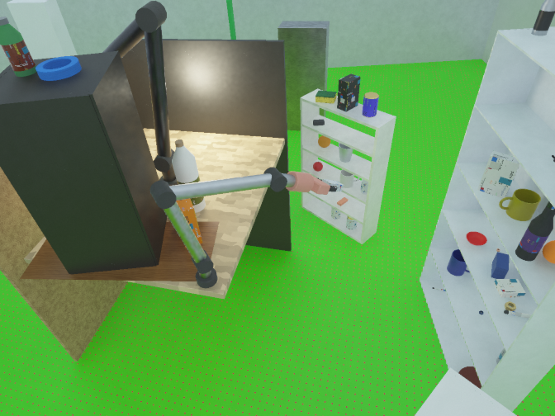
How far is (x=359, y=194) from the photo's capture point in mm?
2356

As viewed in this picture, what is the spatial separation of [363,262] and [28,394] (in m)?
1.948

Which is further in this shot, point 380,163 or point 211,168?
point 380,163

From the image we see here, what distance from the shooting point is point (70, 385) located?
189.6 cm

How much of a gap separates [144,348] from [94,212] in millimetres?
1149

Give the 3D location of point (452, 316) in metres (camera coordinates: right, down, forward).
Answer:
(0.929, 0.578, 2.101)

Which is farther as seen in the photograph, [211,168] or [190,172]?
[211,168]

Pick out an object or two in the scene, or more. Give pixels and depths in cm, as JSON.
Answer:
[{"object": "bottle", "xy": [15, 48], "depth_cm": 99.4}]

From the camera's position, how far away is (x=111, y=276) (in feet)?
4.349

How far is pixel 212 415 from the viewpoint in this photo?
177.1cm

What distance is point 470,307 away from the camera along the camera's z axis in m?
1.822

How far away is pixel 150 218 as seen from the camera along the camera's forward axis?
1.313 meters

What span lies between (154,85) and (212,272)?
69.6 centimetres

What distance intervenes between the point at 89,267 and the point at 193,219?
1.319 ft

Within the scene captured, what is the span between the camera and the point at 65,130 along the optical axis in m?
0.977

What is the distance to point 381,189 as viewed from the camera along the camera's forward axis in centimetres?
232.8

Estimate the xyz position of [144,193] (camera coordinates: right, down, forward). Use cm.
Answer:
(-44.4, -4.8, 126.5)

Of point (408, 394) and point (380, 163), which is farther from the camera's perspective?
point (380, 163)
